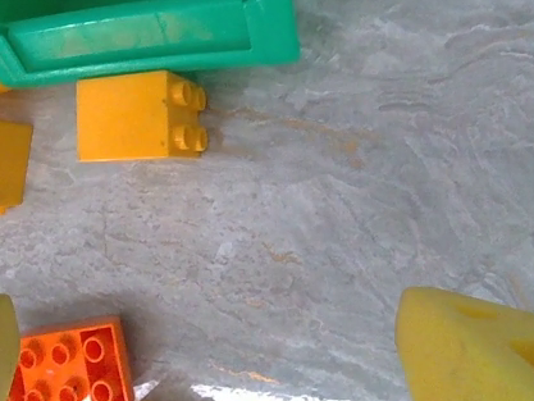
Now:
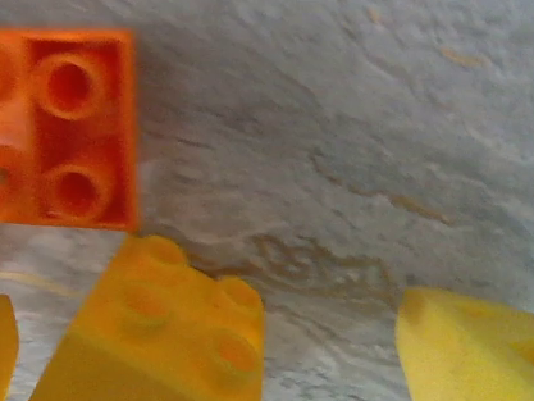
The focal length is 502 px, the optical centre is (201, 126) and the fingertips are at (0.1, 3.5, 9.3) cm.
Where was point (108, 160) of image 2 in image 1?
[113, 377]
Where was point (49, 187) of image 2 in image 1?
[92, 392]
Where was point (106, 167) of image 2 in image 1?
[113, 379]
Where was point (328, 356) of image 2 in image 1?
out of view
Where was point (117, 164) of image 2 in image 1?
[117, 378]
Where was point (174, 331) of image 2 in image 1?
out of view
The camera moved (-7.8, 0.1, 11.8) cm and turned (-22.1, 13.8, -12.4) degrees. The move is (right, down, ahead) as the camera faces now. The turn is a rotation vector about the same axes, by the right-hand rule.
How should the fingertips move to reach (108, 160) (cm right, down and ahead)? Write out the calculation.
Match in image 1: (113, 377)
Lens distortion: small
Corrected for the turn = (113, 377) rotated by (22.1, -13.8, 12.4) degrees = (-36, 140)
Disparity in x = -36 - 108 = -144 px
Pixels from centre = -36 - 201 = -237 px
Depth = (focal length * move right - pixels from centre * move ahead) / disparity = (502 * (-7.8) - (-237) * 11.8) / (-144) = (-3915.6 - (-2796.6)) / (-144) = -1119 / (-144) = 7.8 cm
Right of the camera = (x - centre x) * depth / focal length = (108 - 201) * 7.8 / 502 = -1.4 cm
Down from the camera = (y - centre y) * depth / focal length = (160 - 126) * 7.8 / 502 = 0.5 cm
From the fingertips = (right, down, depth) - fingertips = (-1.4, 0.5, 7.8) - (0.1, 3.5, 9.3) = (-1.5, -3.0, -1.5) cm
Between the fingers? no
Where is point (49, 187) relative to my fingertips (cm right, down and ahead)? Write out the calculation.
Match in image 1: (92, 392)
Lens distortion: small
Corrected for the turn = (92, 392) rotated by (22.1, -13.8, 12.4) degrees = (-59, 150)
Disparity in x = -59 - 49 = -108 px
Pixels from centre = -59 - 201 = -260 px
Depth = (focal length * move right - pixels from centre * move ahead) / disparity = (502 * (-7.8) - (-260) * 11.8) / (-108) = (-3915.6 - (-3068)) / (-108) = -847.6 / (-108) = 7.8 cm
Right of the camera = (x - centre x) * depth / focal length = (49 - 201) * 7.8 / 502 = -2.4 cm
Down from the camera = (y - centre y) * depth / focal length = (187 - 126) * 7.8 / 502 = 0.9 cm
From the fingertips = (right, down, depth) - fingertips = (-2.4, 0.9, 7.8) - (0.1, 3.5, 9.3) = (-2.5, -2.6, -1.5) cm
Between the fingers? no
